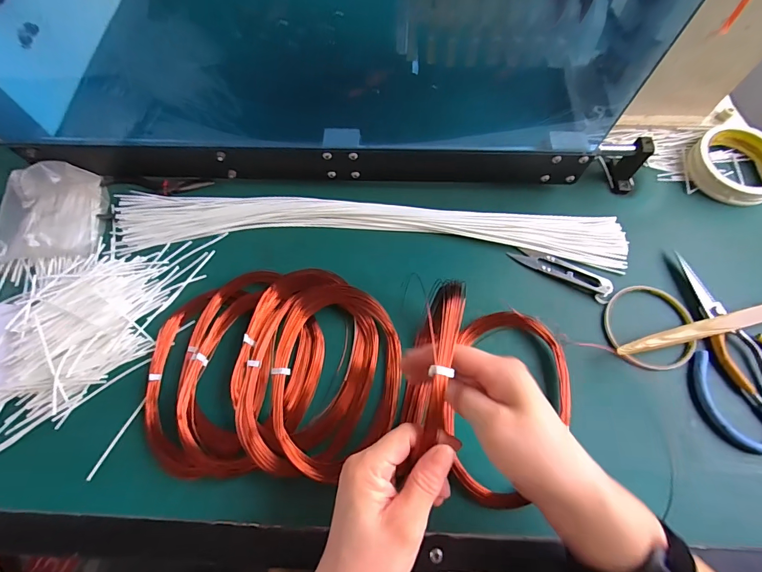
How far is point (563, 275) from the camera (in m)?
0.390
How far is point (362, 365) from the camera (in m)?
0.333
